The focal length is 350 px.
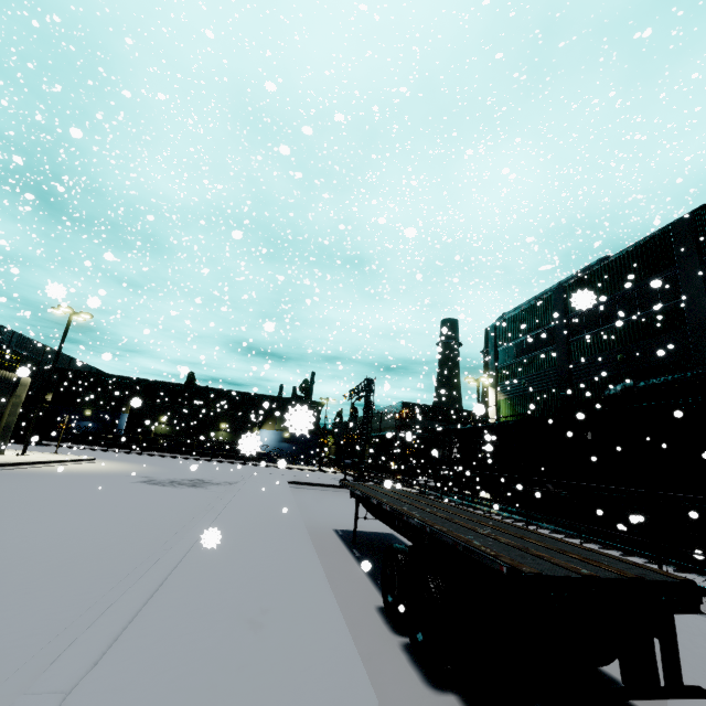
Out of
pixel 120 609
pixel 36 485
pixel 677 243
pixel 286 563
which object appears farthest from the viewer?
pixel 677 243

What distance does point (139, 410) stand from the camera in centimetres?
4847

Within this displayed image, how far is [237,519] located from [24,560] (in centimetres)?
482

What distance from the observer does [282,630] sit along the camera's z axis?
4133 millimetres

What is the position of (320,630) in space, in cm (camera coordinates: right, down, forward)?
(-39, 333, 424)

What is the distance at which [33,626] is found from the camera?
419 centimetres

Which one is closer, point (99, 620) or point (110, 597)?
point (99, 620)

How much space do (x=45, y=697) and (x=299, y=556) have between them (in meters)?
4.84

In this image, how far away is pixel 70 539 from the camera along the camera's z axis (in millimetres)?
7570

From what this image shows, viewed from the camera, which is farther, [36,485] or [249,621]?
[36,485]

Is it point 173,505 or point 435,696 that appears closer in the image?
point 435,696

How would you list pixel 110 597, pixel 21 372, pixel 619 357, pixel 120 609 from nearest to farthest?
pixel 120 609 → pixel 110 597 → pixel 21 372 → pixel 619 357

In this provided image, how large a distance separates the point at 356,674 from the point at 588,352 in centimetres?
2359

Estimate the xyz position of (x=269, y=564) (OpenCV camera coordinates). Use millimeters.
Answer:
(-1527, 3873, 6473)

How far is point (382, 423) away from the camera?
206 ft

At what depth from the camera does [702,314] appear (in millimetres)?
15852

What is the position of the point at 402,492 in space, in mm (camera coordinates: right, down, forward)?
(1530, 4348, 11000)

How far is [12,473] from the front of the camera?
53.3ft

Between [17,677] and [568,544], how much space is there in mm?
6514

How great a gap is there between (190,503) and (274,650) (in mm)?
11407

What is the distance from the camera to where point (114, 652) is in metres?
3.39

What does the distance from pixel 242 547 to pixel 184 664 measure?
4.27m

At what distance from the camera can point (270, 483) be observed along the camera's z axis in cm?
2133
